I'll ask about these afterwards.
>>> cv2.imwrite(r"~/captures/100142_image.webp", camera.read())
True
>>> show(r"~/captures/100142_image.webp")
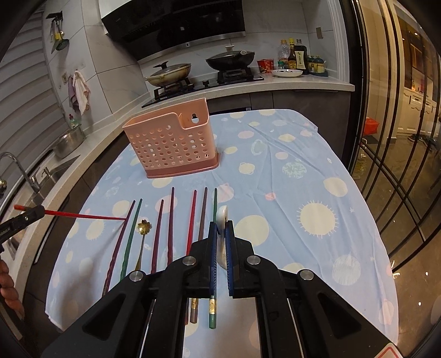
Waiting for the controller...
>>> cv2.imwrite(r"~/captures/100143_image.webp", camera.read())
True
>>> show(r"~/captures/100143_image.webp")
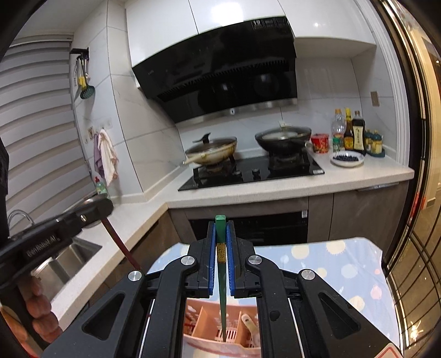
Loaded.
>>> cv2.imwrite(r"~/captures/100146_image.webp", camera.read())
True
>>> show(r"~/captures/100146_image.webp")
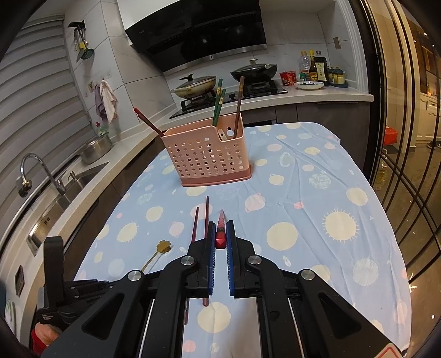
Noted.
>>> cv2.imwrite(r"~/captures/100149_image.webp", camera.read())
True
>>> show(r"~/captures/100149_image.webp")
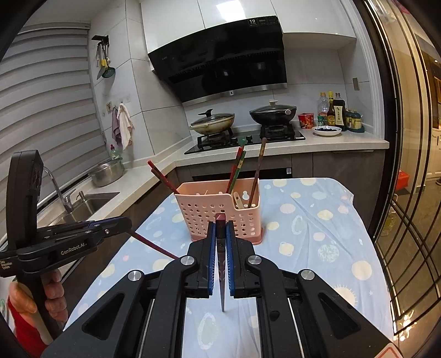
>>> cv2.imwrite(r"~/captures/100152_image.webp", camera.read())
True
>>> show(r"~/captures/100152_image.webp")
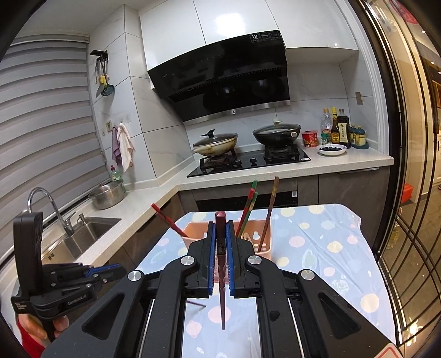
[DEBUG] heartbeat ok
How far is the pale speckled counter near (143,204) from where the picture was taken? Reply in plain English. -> 32.1 in.
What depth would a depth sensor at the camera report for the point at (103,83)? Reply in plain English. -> Maybe 29.8 in.
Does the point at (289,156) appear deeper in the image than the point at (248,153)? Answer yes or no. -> No.
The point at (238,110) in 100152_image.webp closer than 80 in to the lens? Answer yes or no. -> Yes.
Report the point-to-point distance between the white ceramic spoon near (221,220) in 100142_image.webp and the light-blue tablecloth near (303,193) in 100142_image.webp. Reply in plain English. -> approx 8.2 in
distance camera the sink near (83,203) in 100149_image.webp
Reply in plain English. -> I'd say 30.3 in.
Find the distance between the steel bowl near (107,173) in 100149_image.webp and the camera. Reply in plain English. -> It's roughly 35.6 in from the lens.
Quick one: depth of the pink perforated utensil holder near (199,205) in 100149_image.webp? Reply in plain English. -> I'd say 14.3 in.
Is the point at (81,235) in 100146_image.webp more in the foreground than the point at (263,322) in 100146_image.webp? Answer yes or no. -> No.
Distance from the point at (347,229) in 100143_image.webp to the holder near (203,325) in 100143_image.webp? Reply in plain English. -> Estimated: 31.3 in.
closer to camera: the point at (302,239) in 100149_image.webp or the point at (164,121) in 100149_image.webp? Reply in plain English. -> That's the point at (302,239) in 100149_image.webp.
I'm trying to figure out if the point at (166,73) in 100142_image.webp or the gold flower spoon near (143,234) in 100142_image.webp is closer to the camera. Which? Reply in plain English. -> It looks like the gold flower spoon near (143,234) in 100142_image.webp is nearer.
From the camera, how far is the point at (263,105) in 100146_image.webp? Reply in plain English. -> 31.6 in from the camera.
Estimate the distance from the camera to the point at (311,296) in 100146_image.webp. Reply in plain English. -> The camera is 1.9 in from the point at (311,296) in 100146_image.webp.
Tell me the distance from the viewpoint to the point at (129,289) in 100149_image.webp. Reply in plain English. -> Maybe 2.1 in.
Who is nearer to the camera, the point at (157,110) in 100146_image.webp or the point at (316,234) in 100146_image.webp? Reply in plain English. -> The point at (316,234) in 100146_image.webp, by the look of it.
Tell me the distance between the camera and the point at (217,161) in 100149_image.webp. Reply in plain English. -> About 37.2 in.
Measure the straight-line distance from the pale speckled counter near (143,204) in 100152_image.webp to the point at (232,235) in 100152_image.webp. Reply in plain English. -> Looks like 32.4 in.
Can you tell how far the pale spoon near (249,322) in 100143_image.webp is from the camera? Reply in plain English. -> I'd estimate 8.0 in.
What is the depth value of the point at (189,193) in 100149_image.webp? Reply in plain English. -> Somewhere near 16.8 in.
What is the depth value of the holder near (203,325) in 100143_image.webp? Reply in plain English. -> The depth is 8.4 in.
